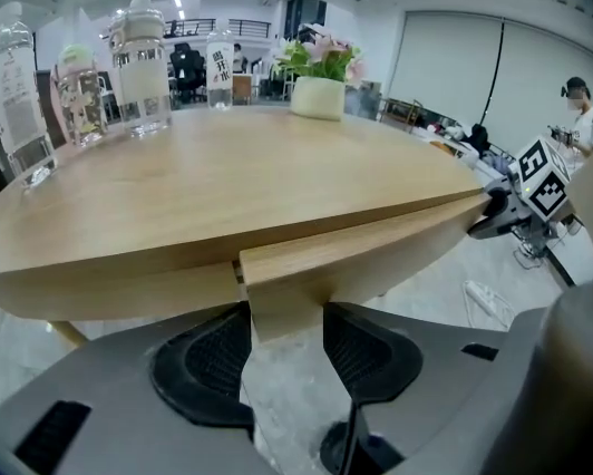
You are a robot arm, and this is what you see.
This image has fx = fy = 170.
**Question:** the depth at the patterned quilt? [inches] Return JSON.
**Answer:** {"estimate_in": null}

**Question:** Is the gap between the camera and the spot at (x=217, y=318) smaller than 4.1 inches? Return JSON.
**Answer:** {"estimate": true}

